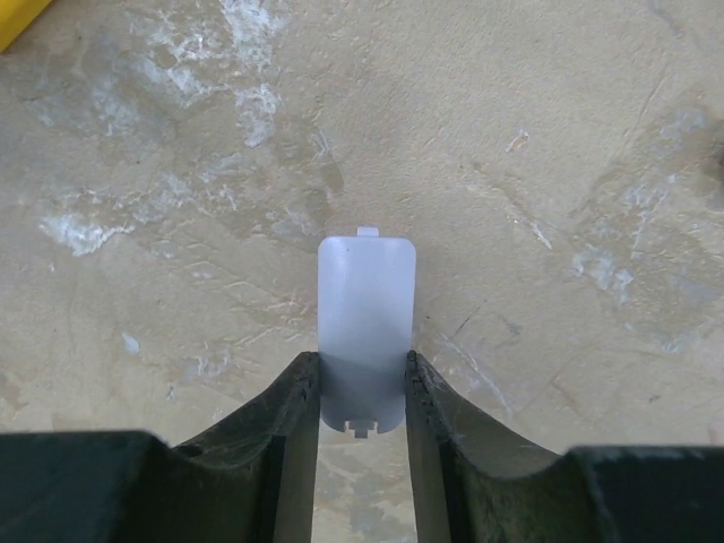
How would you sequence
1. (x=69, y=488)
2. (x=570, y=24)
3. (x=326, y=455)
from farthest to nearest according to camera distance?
(x=326, y=455) → (x=570, y=24) → (x=69, y=488)

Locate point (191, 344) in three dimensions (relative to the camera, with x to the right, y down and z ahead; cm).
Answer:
(-6.9, 2.9, 19.9)

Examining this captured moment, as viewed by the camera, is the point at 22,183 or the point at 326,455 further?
the point at 326,455

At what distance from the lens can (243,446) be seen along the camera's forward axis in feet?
0.25

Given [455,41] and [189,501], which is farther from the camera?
[455,41]

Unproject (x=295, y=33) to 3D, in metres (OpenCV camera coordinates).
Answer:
(-0.023, -0.082, 0.169)

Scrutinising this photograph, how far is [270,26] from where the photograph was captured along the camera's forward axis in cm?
16.9

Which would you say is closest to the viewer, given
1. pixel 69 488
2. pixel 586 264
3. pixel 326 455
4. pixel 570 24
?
pixel 69 488

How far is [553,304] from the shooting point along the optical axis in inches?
7.62

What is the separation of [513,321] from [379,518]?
0.11 m

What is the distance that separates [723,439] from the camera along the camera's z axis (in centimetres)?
20.9

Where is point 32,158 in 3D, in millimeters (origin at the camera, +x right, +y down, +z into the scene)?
(-120, -41, 180)

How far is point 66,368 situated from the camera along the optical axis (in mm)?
202

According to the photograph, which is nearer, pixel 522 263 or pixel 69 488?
pixel 69 488

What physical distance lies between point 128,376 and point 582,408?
0.624 feet

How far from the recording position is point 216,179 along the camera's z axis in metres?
0.18

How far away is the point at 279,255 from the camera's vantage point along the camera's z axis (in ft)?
0.62

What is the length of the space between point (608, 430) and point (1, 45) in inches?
10.64

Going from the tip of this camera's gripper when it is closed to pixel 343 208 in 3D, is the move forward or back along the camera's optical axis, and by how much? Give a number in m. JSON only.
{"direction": "forward", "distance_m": 0.036}

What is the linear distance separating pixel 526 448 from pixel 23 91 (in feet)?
0.65

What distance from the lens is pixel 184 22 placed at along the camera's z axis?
169 mm

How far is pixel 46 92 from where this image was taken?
0.17 metres

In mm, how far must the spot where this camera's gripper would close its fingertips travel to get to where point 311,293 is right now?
53

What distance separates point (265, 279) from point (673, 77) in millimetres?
166

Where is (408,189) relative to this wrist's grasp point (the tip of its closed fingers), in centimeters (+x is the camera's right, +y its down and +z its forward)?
(1.7, -5.8, 3.4)

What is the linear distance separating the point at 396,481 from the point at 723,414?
0.14m

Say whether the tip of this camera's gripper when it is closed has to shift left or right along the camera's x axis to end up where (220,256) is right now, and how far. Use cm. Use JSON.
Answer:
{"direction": "left", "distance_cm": 5.5}
